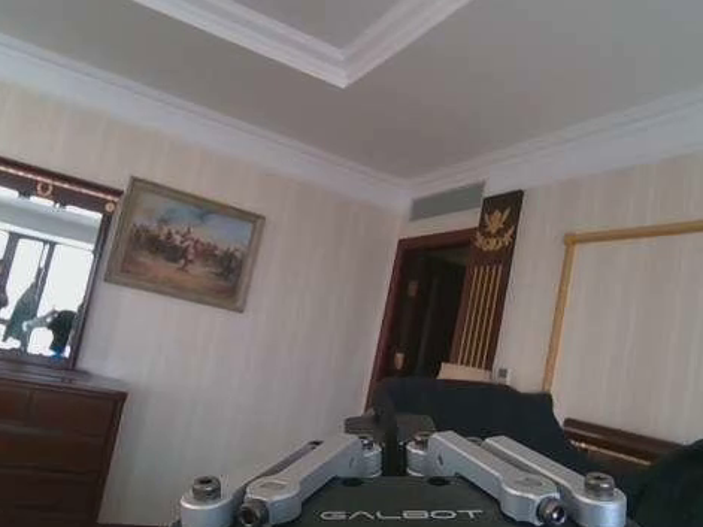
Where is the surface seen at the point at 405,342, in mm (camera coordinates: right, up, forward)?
(347, -513, 3773)

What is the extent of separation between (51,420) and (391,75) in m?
2.130

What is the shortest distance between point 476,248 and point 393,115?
82.0 cm

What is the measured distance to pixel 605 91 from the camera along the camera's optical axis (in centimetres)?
236.2

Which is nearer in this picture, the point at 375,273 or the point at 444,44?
the point at 444,44

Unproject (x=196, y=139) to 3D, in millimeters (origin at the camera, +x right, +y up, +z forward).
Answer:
(-883, 702, 3380)

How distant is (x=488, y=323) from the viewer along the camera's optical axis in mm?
2912

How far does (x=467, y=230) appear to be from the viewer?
3.282 metres

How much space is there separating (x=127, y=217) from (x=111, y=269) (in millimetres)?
295

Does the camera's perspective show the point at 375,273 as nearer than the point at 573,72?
No

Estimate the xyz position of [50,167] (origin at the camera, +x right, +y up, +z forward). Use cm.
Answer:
(-154.4, 48.7, 302.3)

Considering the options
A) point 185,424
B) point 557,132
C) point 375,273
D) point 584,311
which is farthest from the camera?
point 375,273

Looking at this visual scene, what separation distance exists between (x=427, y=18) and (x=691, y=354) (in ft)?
4.921

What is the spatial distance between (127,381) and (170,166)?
120.7 centimetres

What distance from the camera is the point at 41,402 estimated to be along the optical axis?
254.9cm

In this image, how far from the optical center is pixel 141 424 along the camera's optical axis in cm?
317.1

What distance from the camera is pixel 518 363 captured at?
2.685 m

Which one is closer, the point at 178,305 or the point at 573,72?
the point at 573,72

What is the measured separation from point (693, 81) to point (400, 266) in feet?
6.650

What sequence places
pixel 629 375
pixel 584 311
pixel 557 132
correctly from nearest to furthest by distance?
pixel 629 375 < pixel 584 311 < pixel 557 132

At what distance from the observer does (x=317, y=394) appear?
365.7 cm

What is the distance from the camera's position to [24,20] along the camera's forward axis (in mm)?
2709

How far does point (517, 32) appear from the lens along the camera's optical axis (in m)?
2.089
